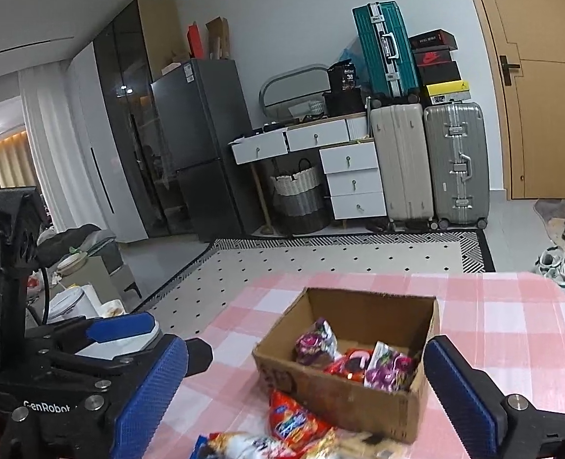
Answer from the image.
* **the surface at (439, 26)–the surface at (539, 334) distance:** 2.27 metres
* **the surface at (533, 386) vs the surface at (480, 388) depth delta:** 0.19 metres
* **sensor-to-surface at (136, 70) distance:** 2.27 metres
